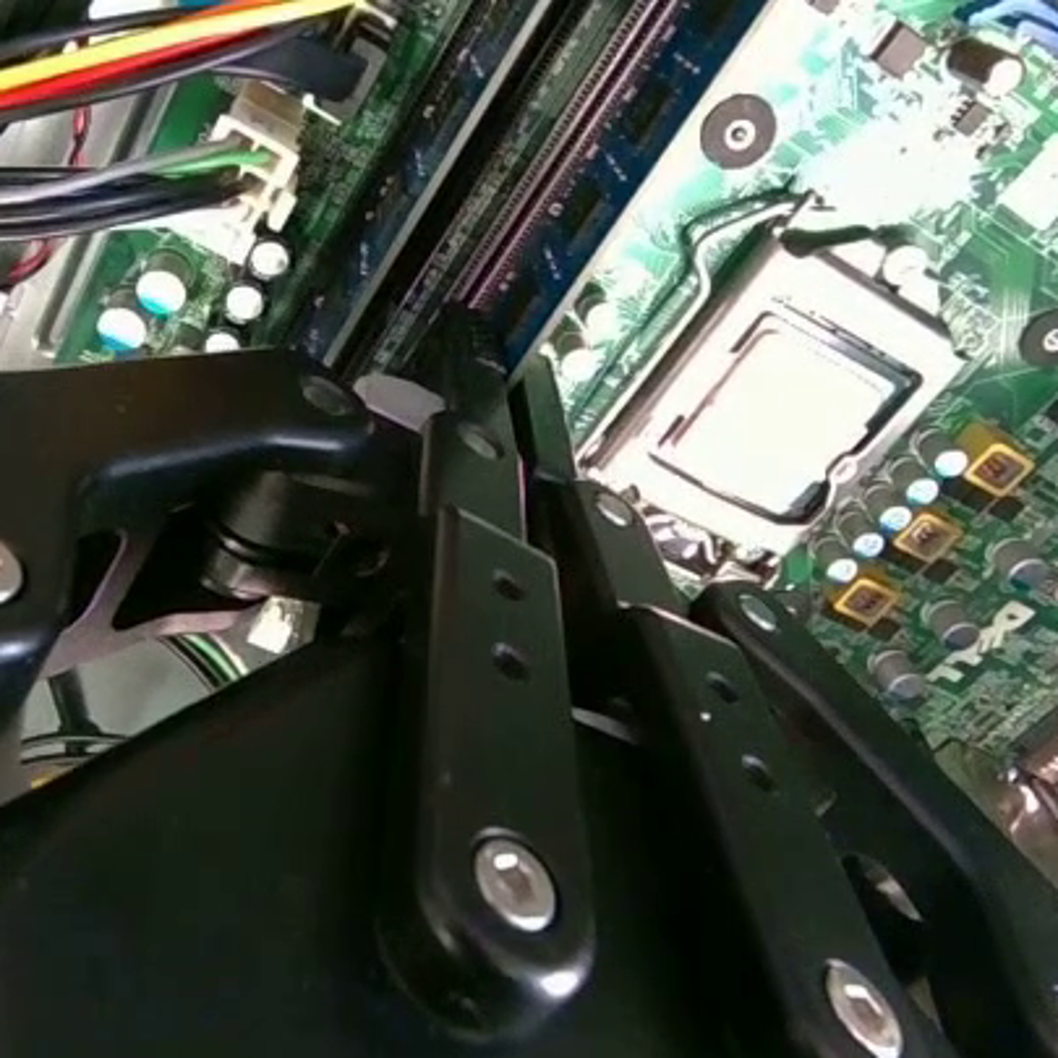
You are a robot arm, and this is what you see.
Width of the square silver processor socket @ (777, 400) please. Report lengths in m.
0.054
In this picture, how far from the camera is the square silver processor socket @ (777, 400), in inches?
7.2
